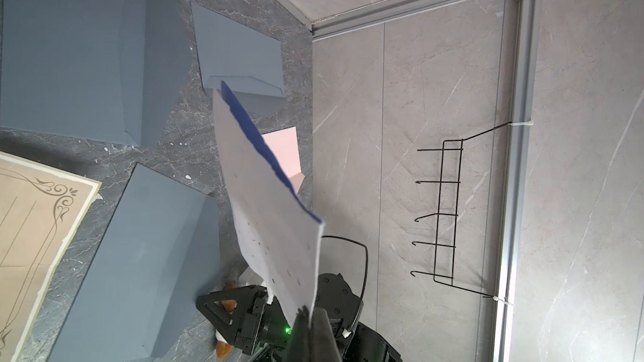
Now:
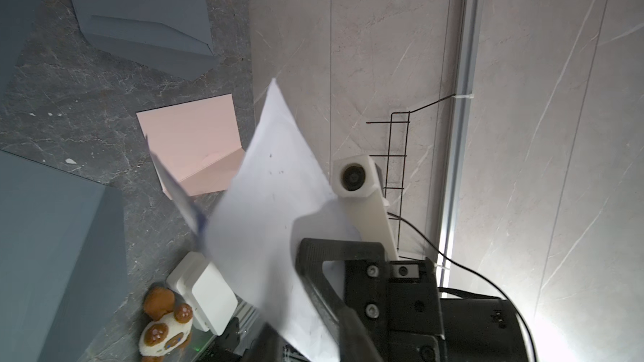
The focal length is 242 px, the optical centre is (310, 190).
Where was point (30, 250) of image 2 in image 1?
[160, 239]
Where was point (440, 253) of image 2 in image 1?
[501, 287]
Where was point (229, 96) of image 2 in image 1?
[294, 128]
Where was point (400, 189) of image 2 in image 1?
[454, 215]
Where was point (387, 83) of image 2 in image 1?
[439, 113]
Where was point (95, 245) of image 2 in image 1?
[195, 241]
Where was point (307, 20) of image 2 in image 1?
[362, 62]
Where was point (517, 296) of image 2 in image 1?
[605, 348]
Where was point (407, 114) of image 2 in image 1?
[460, 142]
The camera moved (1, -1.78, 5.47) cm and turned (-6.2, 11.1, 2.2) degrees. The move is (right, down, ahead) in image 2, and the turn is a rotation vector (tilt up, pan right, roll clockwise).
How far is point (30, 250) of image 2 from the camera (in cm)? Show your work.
In image 1: (160, 239)
Lens distortion: small
Without the rotation = (160, 239) rotated by (6.2, -11.1, -2.2) degrees = (91, 225)
Shift in x = 91 − 30 = 61 px
Pixels from centre = 91 − 310 = -219 px
Depth = (focal length × move right − pixels from centre × move ahead) ÷ shift = (242 × 1 − (-219) × 5.47) ÷ 61 = (242 − (-1197.93)) ÷ 61 = 1439.93 ÷ 61 = 23.6 cm
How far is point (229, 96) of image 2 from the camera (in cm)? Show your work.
In image 1: (294, 128)
Lens distortion: small
Without the rotation = (294, 128) rotated by (6.2, -11.1, -2.2) degrees = (241, 98)
Shift in x = 241 − 229 = 12 px
Pixels from centre = 241 − 310 = -69 px
Depth = (focal length × move right − pixels from centre × move ahead) ÷ shift = (242 × 1 − (-69) × 5.47) ÷ 12 = (242 − (-377.43)) ÷ 12 = 619.43 ÷ 12 = 51.6 cm
